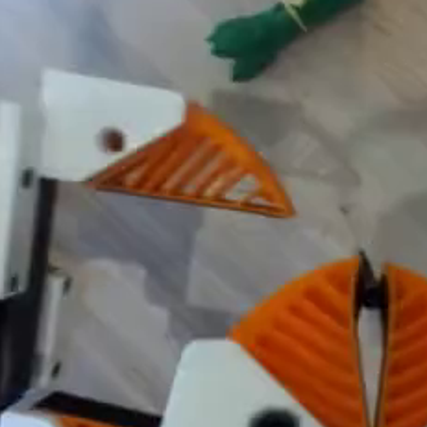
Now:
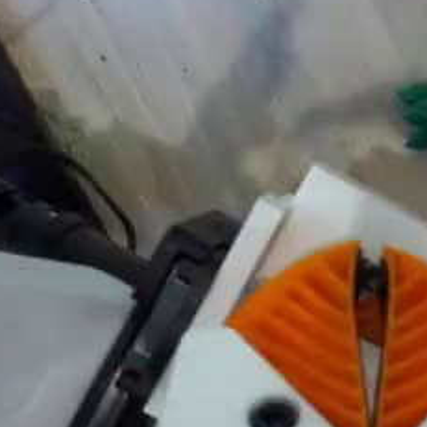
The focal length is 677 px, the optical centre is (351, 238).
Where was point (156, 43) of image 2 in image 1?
[7, 71]
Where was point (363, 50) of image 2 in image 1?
[170, 15]
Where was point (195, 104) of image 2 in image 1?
hidden
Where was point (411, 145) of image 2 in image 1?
[237, 78]
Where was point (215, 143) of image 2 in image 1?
hidden
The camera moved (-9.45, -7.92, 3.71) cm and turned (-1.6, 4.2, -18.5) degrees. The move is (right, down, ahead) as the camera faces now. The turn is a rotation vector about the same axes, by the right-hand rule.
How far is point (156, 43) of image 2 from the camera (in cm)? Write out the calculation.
In image 1: (7, 71)
Lens distortion: small
With the camera's turn undone = (7, 71) rotated by (1.6, -4.2, 18.5) degrees = (18, -70)
Disparity in x = 18 − 156 = -138 px
Pixels from centre = 18 − 351 = -333 px
Depth = (focal length × move right − pixels from centre × move ahead) ÷ disparity = (677 × (-9.45) − (-333) × 3.71) ÷ (-138) = (-6397.65 − (-1235.43)) ÷ (-138) = -5162.22 ÷ (-138) = 37.4 cm
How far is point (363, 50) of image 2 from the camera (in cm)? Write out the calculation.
In image 1: (170, 15)
Lens distortion: small
With the camera's turn undone = (170, 15) rotated by (1.6, -4.2, 18.5) degrees = (201, -66)
Disparity in x = 201 − 363 = -162 px
Pixels from centre = 201 − 351 = -150 px
Depth = (focal length × move right − pixels from centre × move ahead) ÷ disparity = (677 × (-9.45) − (-150) × 3.71) ÷ (-162) = (-6397.65 − (-556.5)) ÷ (-162) = -5841.15 ÷ (-162) = 36.1 cm
